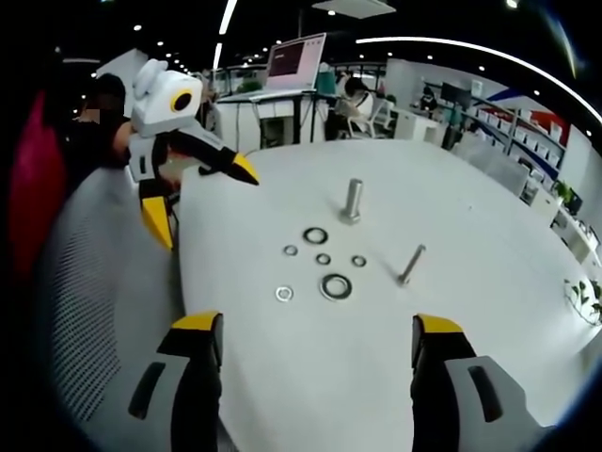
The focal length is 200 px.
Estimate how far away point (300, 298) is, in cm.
20.1
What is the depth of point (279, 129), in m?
2.437
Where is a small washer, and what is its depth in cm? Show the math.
Pixel: (314, 231)
Edges: (303, 235), (327, 235)
Apparent size = 327 − 303 = 24 px
Real size ≈ 3.4 cm
Depth = focal length × real size ÷ apparent size = 200 × 3.4 ÷ 24 = 28.3 cm
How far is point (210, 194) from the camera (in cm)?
35.0
